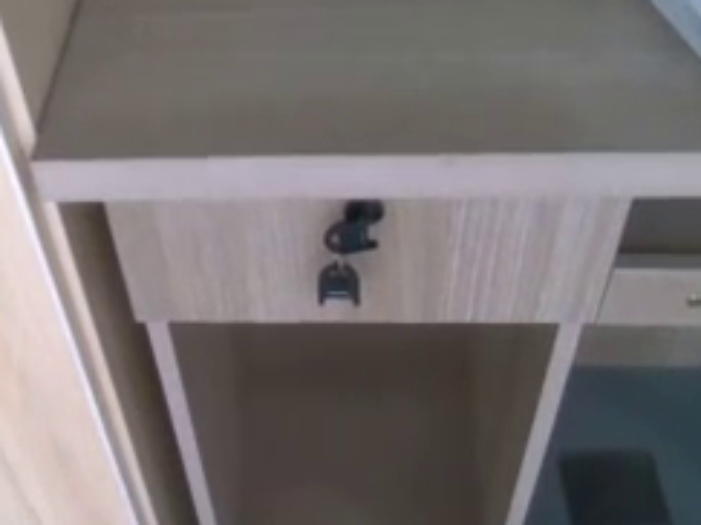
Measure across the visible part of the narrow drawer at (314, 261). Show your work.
True size ~ 29.5 cm
Edges: (122, 261), (610, 261)
Apparent size = 610 - 122 = 488 px
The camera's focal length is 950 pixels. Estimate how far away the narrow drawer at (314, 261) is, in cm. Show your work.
Depth = focal length * true size / apparent size = 950 * 29.5 / 488 = 57.4 cm
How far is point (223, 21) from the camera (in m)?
0.572
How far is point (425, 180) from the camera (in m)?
0.513
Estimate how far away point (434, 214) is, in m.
0.537
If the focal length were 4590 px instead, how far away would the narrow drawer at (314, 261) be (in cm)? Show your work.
Depth = focal length * true size / apparent size = 4590 * 29.5 / 488 = 277.5 cm
